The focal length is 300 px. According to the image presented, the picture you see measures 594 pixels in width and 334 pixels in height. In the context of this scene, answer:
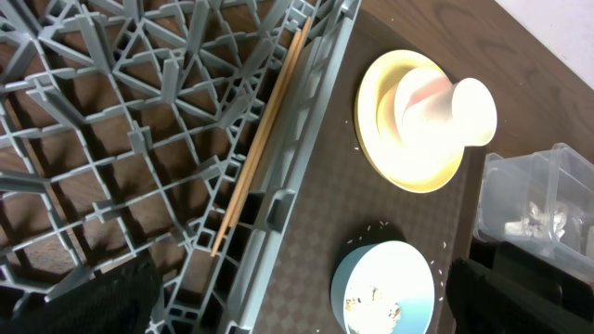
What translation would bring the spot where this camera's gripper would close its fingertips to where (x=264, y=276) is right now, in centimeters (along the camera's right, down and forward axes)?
(-2.3, 4.1, 11.2)

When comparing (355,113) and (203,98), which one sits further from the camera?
(355,113)

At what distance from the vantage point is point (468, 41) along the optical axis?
49.2cm

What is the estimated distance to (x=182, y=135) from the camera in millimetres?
271

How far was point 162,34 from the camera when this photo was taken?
0.279 m

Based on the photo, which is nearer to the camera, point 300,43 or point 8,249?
point 8,249

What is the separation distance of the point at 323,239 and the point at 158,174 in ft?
0.597

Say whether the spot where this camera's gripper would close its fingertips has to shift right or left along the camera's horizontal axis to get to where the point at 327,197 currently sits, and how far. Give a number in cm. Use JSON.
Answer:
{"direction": "right", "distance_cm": 3.2}

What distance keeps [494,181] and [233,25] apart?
0.421 meters

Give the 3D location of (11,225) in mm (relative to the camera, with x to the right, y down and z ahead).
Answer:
(-221, 45, 229)

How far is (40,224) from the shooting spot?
237 millimetres

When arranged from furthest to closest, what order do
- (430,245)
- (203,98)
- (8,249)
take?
(430,245), (203,98), (8,249)

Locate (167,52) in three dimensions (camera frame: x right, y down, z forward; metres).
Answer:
(-0.121, -0.106, 0.274)

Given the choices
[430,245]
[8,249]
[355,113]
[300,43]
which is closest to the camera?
[8,249]

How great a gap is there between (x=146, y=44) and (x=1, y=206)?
0.562 feet

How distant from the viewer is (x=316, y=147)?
13.41 inches

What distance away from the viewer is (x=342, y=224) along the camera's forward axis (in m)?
0.346

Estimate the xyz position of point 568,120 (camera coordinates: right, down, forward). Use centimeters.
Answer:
(54.7, -9.7, 60.6)

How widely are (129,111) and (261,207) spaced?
0.482 feet

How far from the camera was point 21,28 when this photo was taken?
0.740 feet

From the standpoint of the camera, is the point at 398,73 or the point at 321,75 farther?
the point at 398,73

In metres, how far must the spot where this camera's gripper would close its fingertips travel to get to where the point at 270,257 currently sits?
0.122

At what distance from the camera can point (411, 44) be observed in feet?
1.396

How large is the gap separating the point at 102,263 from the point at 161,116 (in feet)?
0.443

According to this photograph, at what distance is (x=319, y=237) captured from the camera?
332 mm

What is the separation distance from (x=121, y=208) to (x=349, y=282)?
0.227 metres

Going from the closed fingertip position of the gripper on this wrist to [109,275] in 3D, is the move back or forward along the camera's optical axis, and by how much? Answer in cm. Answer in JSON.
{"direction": "back", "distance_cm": 1.9}
